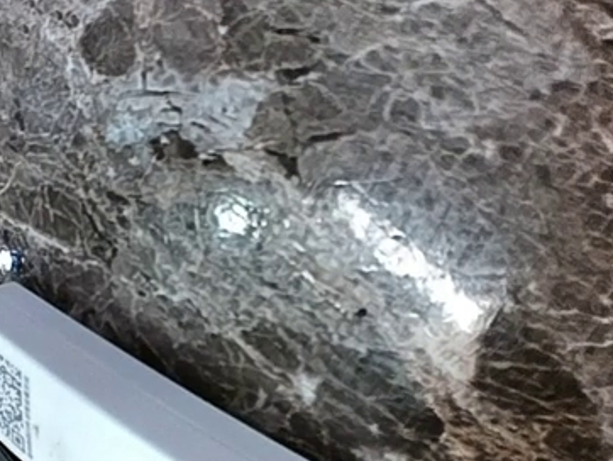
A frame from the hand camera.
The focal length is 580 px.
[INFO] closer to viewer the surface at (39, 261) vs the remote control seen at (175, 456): remote control seen at (175, 456)
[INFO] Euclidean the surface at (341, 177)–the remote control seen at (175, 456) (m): 0.06
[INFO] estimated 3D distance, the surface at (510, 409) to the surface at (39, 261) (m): 0.11
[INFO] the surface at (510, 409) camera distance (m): 0.08
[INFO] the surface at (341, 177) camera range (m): 0.09
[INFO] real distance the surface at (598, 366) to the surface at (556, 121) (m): 0.03
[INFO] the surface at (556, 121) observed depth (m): 0.07
